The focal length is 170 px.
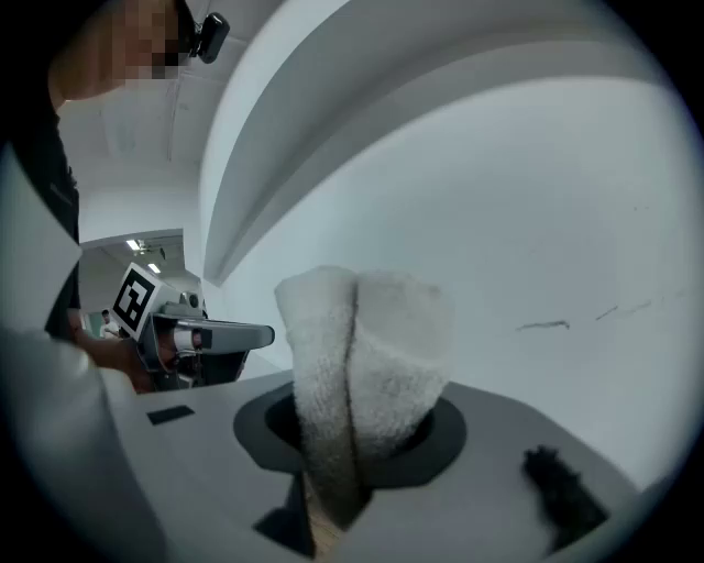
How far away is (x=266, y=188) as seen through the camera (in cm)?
49.4

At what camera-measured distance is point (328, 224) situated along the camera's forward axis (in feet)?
1.130

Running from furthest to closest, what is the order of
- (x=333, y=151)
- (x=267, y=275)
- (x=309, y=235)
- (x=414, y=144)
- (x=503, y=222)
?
(x=267, y=275)
(x=309, y=235)
(x=333, y=151)
(x=414, y=144)
(x=503, y=222)

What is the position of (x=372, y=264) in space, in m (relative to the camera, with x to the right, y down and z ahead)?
(0.032, -0.032, 0.294)

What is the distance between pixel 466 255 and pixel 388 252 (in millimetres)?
120

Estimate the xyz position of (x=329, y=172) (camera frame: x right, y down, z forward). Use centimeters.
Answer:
(-5.3, -23.7, 31.5)

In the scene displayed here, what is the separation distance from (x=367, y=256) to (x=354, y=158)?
0.630 feet

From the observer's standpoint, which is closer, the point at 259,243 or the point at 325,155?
the point at 325,155

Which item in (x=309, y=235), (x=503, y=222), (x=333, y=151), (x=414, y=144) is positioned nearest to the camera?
(x=503, y=222)

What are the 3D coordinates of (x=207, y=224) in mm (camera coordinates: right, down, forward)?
(-711, -279, 621)

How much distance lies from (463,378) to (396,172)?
35.6 centimetres

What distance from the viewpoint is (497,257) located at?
17.2 cm

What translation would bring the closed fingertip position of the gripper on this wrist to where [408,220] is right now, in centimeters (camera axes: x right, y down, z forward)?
(9.0, -14.8, 13.2)

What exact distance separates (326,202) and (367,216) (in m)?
0.116

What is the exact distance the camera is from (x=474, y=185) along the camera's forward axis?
17.2 cm

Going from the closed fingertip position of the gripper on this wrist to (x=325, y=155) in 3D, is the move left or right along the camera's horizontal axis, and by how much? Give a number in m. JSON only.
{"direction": "left", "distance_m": 0.058}

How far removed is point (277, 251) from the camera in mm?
501

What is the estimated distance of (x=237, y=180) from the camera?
1.311ft

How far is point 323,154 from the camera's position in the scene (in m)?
0.315

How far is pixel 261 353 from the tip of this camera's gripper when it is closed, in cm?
104.2

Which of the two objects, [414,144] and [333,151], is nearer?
[414,144]

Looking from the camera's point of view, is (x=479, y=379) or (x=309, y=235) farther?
(x=309, y=235)

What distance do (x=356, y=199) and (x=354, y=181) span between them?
36mm

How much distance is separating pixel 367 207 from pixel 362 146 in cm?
12.2

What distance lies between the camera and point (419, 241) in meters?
0.235

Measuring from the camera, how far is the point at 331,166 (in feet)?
1.013

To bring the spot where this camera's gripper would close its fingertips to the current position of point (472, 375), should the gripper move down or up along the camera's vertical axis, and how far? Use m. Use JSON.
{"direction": "down", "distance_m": 0.097}
